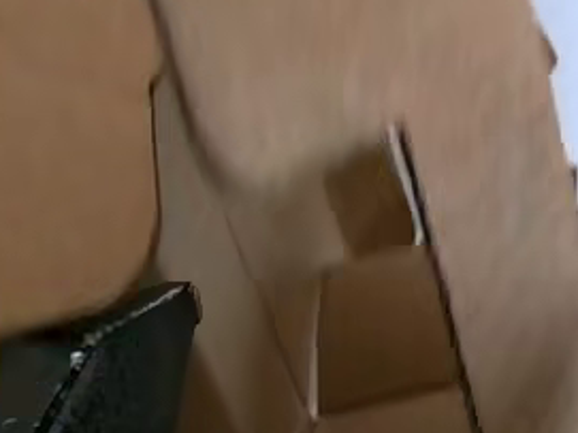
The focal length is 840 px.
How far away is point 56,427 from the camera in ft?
0.220

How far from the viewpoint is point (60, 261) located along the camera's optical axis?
89 mm

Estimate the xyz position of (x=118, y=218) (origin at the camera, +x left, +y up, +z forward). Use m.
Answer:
(0.017, 0.000, 0.088)

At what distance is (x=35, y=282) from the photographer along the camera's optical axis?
3.50 inches

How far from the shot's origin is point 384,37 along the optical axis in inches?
3.05

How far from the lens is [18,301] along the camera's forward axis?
89 millimetres

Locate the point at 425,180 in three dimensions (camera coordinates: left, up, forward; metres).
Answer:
(-0.013, 0.003, 0.079)

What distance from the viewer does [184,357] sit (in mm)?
90

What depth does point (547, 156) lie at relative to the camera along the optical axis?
8.8 centimetres

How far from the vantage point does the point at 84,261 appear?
0.088 metres

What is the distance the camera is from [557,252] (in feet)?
0.293

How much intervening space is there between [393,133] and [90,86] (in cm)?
3.6

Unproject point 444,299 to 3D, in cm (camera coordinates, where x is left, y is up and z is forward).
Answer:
(-1.5, -0.8, 8.1)
